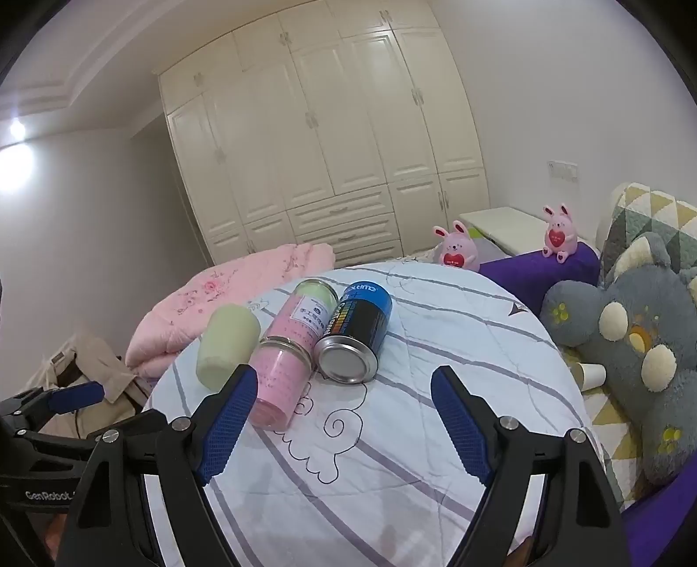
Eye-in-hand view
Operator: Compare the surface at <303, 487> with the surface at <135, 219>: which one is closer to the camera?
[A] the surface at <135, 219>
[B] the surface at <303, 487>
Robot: B
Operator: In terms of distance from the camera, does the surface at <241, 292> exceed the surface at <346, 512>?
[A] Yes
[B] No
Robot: A
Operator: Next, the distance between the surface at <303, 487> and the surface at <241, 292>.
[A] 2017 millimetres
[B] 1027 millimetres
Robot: B
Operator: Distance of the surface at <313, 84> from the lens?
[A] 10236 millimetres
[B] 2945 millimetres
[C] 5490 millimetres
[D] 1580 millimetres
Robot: D
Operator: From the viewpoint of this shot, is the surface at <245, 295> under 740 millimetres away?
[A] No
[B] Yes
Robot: A
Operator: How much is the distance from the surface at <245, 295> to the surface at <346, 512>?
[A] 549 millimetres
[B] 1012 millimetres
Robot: B
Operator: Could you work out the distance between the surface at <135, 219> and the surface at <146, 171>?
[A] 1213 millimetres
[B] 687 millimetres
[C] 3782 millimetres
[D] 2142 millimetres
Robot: B
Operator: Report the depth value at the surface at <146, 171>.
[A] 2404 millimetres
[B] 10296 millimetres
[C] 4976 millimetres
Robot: A
